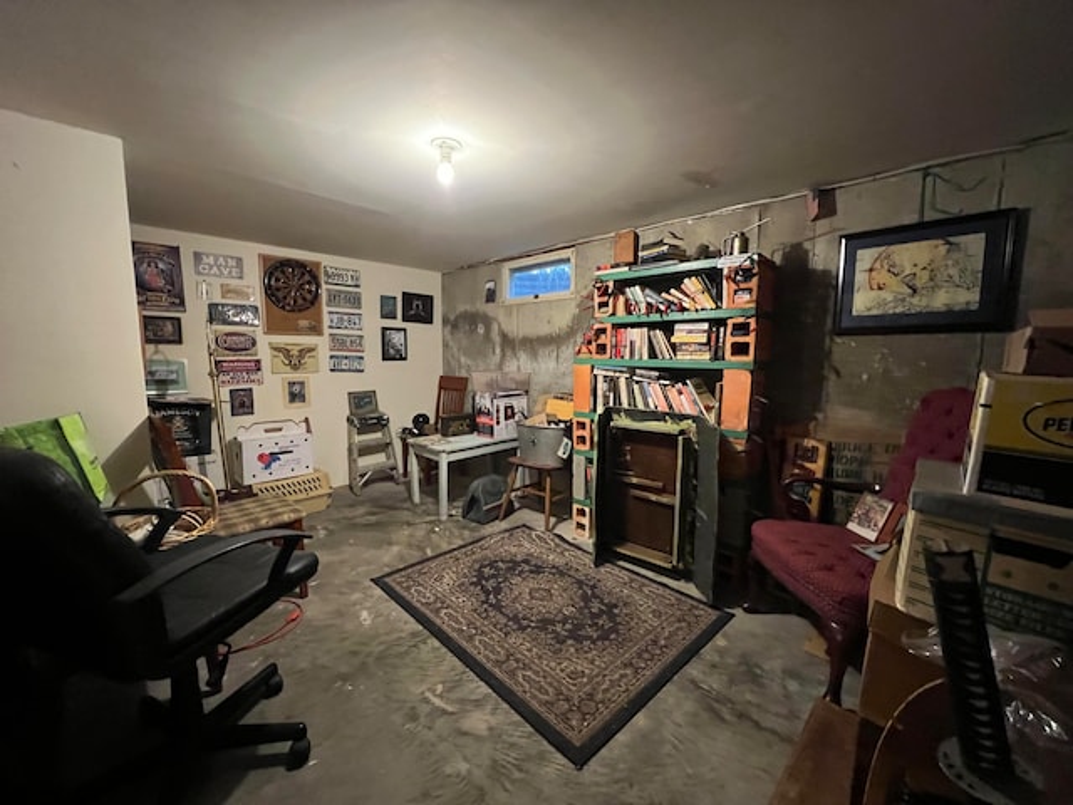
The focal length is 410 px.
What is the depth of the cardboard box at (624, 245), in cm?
271.5
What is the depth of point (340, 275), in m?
3.965
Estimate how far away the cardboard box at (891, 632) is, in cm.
86.8
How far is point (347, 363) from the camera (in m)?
4.066
